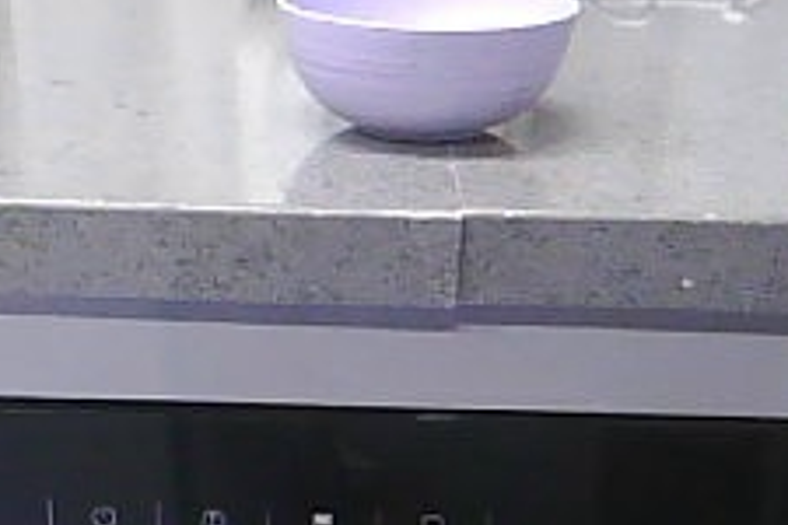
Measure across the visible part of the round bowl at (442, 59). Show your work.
Physical size ≈ 11.7 cm
Edge pixels: (292, 59), (562, 59)
Apparent size = 562 - 292 = 270 px
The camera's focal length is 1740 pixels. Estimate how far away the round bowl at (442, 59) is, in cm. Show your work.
Depth = focal length * physical size / apparent size = 1740 * 11.7 / 270 = 75.4 cm
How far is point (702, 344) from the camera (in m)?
0.711
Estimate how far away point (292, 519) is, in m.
0.755
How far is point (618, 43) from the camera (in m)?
0.995
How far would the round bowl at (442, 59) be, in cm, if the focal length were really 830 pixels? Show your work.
Depth = focal length * physical size / apparent size = 830 * 11.7 / 270 = 36.0 cm
